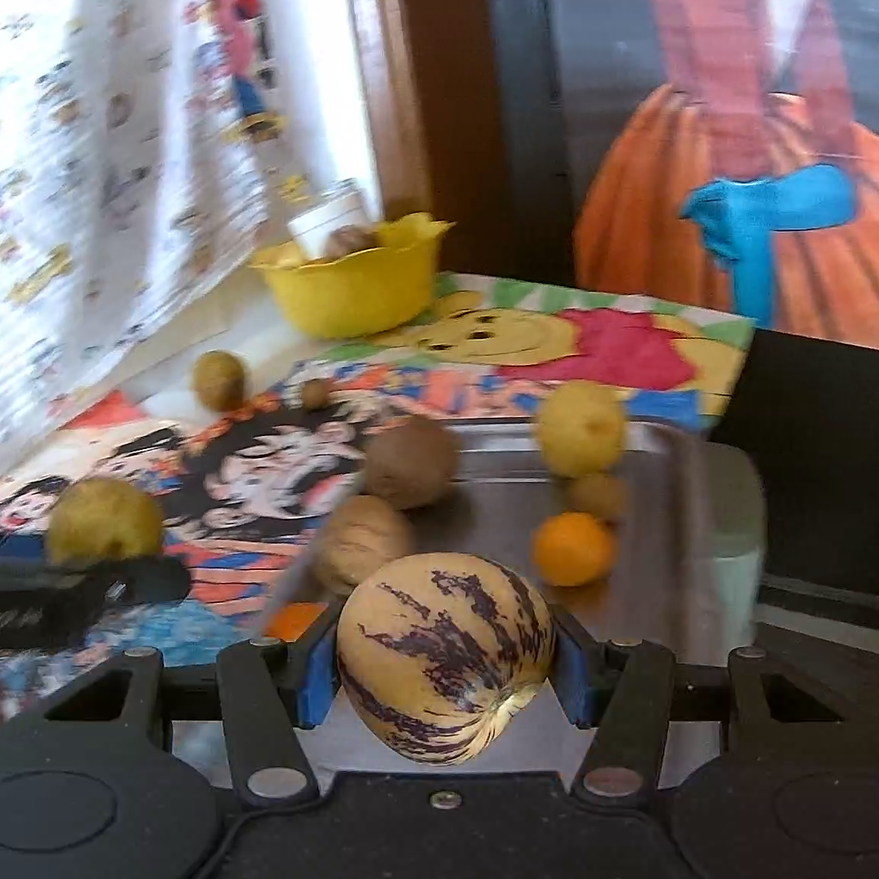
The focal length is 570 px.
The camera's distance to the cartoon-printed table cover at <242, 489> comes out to 37 centimetres.
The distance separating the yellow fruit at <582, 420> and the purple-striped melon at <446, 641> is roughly 21 centimetres.
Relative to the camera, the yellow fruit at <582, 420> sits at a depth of 29 centimetres.
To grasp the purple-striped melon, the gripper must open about 4 centimetres.
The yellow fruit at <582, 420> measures 5 centimetres across.
